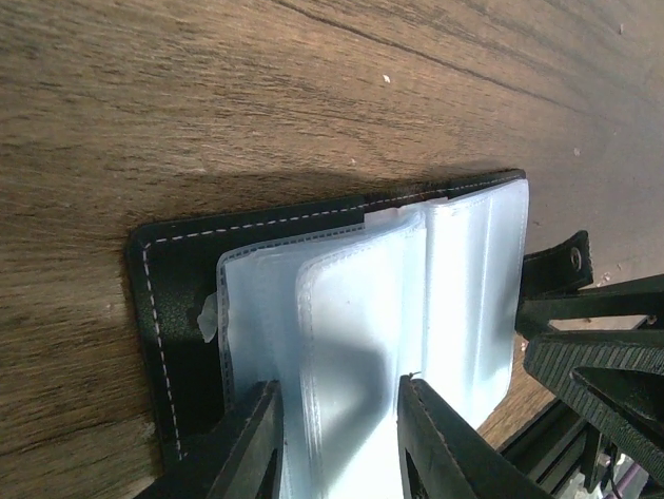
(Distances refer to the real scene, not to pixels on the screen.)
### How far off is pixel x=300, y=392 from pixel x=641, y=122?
Somewhere around 32.1 centimetres.

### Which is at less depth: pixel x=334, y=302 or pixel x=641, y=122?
The nearer one is pixel x=334, y=302.

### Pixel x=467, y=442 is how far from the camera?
I'd estimate 6.2 centimetres.

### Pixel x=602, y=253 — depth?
Close to 27.9 centimetres.

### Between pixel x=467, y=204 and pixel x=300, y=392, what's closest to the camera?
pixel x=300, y=392

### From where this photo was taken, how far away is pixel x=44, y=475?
7.4 centimetres.

